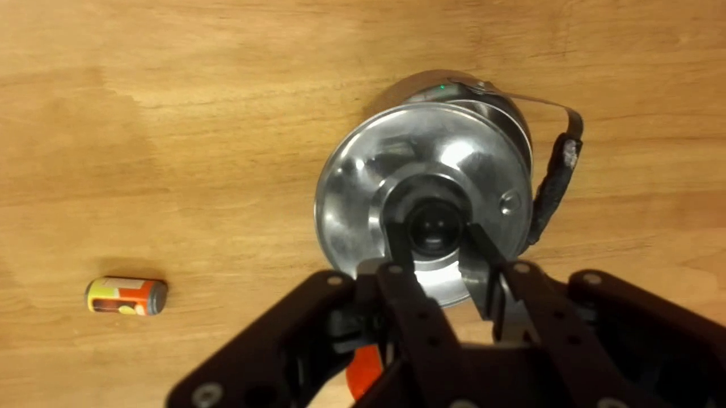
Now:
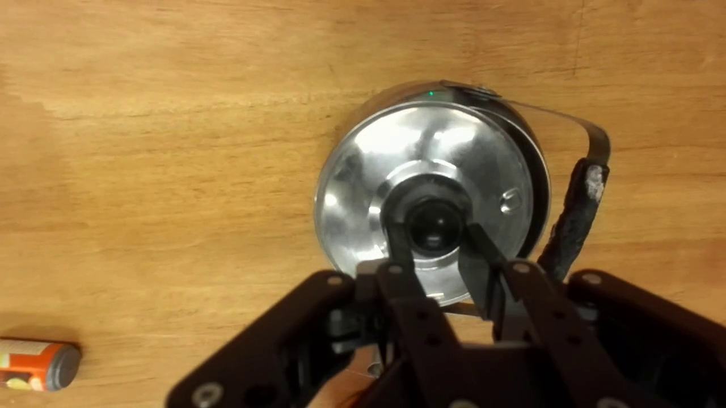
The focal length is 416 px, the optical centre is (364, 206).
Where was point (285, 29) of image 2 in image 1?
[321, 29]
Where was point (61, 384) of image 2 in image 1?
[157, 310]
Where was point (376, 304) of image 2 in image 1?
on the gripper
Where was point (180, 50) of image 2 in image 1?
[237, 49]
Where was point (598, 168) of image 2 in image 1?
[572, 142]
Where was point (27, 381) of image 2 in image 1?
[133, 307]
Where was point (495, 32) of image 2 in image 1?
[496, 23]
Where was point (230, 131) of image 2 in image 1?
[278, 113]
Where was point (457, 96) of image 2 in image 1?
[461, 90]
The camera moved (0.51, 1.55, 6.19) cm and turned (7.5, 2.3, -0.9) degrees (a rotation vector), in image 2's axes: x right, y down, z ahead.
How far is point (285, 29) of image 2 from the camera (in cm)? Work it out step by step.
Match in image 1: (321, 29)
Lens distortion: small
Without the rotation = (321, 29) rotated by (-7.5, -2.3, 0.9) degrees = (309, 89)
Shift in y = 89 - 29 = 60 px
Pixels from centre = 89 - 206 = -117 px
Depth = (focal length * move down - pixels from centre * move ahead) / shift = (416 * 1.55 - (-117) * 6.19) / 60 = (644.8 - (-724.23)) / 60 = 1369.03 / 60 = 22.8 cm
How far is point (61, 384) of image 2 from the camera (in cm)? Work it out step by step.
Match in image 1: (157, 310)
Lens distortion: small
Without the rotation = (157, 310) rotated by (-7.5, -2.3, 0.9) degrees = (124, 370)
Shift in x = 124 - 61 = 63 px
Pixels from centre = 124 - 364 = -240 px
Depth = (focal length * move right - pixels from centre * move ahead) / shift = (416 * 0.51 - (-240) * 6.19) / 63 = (212.16 - (-1485.6)) / 63 = 1697.76 / 63 = 26.9 cm
